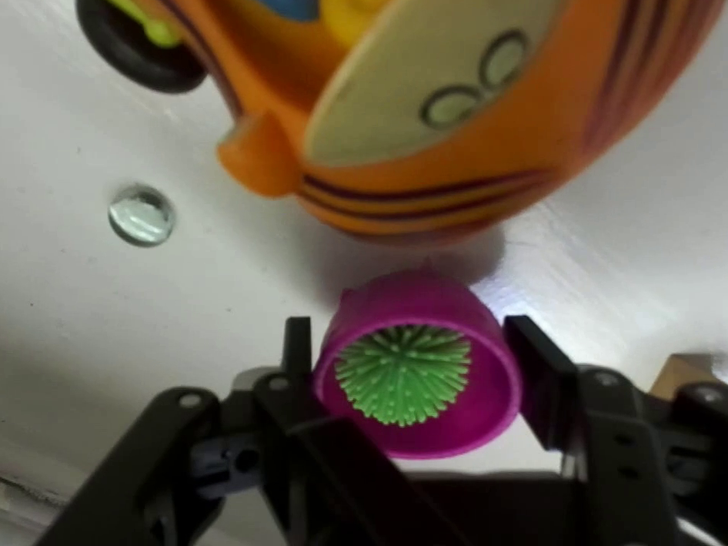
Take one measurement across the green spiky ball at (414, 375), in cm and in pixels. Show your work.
Physical size: about 3.6 cm
Edges: (335, 375), (465, 375)
Size in pixels = 465 - 335 = 130 px
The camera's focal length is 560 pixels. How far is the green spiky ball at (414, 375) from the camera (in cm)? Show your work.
Depth = focal length * physical size / size in pixels = 560 * 3.6 / 130 = 15.5 cm
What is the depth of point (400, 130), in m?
0.084
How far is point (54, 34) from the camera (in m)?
0.138
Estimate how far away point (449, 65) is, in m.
0.076
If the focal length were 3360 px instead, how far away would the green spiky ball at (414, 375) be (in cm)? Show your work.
Depth = focal length * physical size / size in pixels = 3360 * 3.6 / 130 = 93.0 cm
